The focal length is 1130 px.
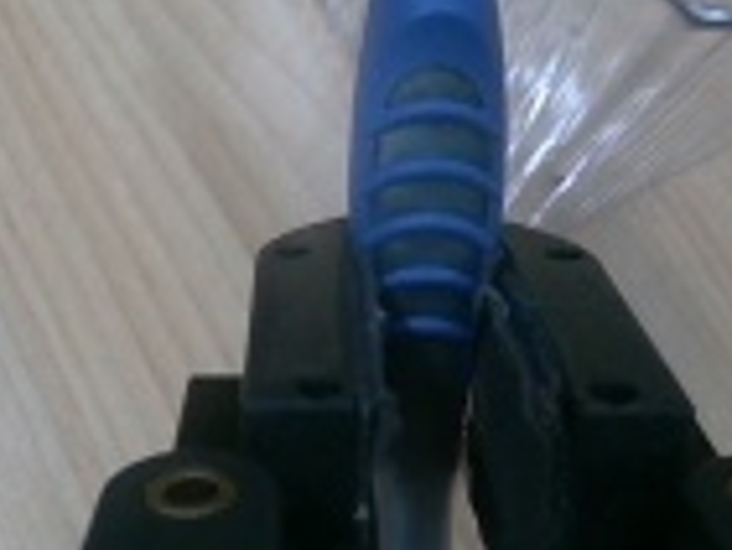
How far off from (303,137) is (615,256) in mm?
65

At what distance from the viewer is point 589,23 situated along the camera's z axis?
5.30 inches

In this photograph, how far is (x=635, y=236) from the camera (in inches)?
8.89

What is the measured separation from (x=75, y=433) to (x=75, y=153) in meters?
0.054

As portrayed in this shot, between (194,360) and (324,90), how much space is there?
61 millimetres

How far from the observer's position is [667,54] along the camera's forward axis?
0.410ft

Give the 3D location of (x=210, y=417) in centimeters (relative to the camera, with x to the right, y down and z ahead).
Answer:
(-1.2, 1.1, 8.6)

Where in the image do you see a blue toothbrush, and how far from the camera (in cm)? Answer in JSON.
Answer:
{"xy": [433, 80], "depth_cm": 9.6}

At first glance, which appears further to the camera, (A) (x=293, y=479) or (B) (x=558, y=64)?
(B) (x=558, y=64)

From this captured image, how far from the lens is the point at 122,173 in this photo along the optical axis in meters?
0.216

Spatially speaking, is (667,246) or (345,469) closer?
(345,469)

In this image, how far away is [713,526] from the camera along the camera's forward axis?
71 millimetres

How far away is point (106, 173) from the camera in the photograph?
0.215 meters

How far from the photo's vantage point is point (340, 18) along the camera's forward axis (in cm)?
22.2

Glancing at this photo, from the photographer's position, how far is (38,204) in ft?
0.695

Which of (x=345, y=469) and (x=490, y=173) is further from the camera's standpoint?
(x=490, y=173)

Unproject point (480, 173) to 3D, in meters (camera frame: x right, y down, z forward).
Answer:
(0.010, -0.009, 0.097)
